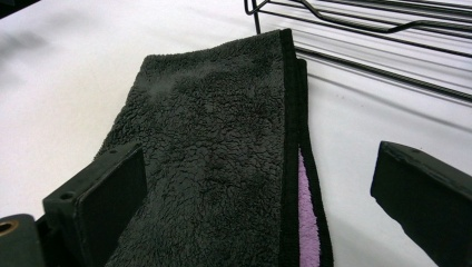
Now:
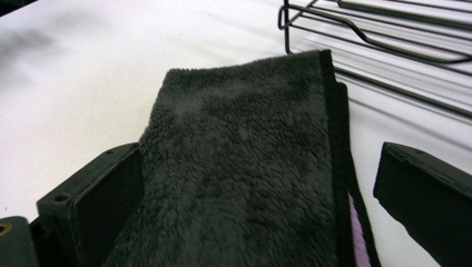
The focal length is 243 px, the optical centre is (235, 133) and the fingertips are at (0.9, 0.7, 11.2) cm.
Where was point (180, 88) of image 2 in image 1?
[155, 72]
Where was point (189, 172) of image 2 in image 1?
[158, 143]
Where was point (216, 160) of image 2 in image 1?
[182, 131]
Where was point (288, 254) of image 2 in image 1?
[238, 204]
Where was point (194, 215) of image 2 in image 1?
[159, 177]
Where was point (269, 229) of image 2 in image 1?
[224, 185]
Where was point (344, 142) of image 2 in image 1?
[300, 110]
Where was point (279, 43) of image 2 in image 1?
[253, 31]
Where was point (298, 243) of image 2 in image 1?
[248, 194]
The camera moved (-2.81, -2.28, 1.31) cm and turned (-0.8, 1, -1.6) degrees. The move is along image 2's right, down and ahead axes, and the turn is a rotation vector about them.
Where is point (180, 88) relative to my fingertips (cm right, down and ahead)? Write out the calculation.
In image 1: (155, 72)
Lens distortion: small
With the camera's turn undone = (155, 72) rotated by (0.8, -1, 1.6) degrees = (152, 66)
Parallax in x = 152 - 180 = -28 px
Pixels from centre = 152 - 235 = -83 px
Depth = (focal length · move right - pixels from centre · move ahead) / parallax = (243 · (-2.81) - (-83) · 1.31) / (-28) = (-682.83 - (-108.73)) / (-28) = -574.1 / (-28) = 20.5 cm
Right of the camera = (x - centre x) · depth / focal length = (180 - 235) · 20.5 / 243 = -4.6 cm
Down from the camera = (y - centre y) · depth / focal length = (88 - 133) · 20.5 / 243 = -3.8 cm
From the fingertips = (right, down, depth) - fingertips = (-4.6, -3.8, 20.5) - (0.9, 0.7, 11.2) = (-5.5, -4.5, 9.3) cm
Between the fingers? no
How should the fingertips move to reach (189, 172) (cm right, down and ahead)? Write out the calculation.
In image 1: (158, 143)
Lens distortion: small
With the camera's turn undone = (158, 143) rotated by (0.8, -1, 1.6) degrees = (153, 137)
Parallax in x = 153 - 189 = -36 px
Pixels from centre = 153 - 235 = -82 px
Depth = (focal length · move right - pixels from centre · move ahead) / parallax = (243 · (-2.81) - (-82) · 1.31) / (-36) = (-682.83 - (-107.42)) / (-36) = -575.41 / (-36) = 16.0 cm
Right of the camera = (x - centre x) · depth / focal length = (189 - 235) · 16.0 / 243 = -3.0 cm
Down from the camera = (y - centre y) · depth / focal length = (172 - 133) · 16.0 / 243 = 2.6 cm
From the fingertips = (right, down, depth) - fingertips = (-3.0, 2.6, 16.0) - (0.9, 0.7, 11.2) = (-3.9, 1.9, 4.8) cm
Between the fingers? no
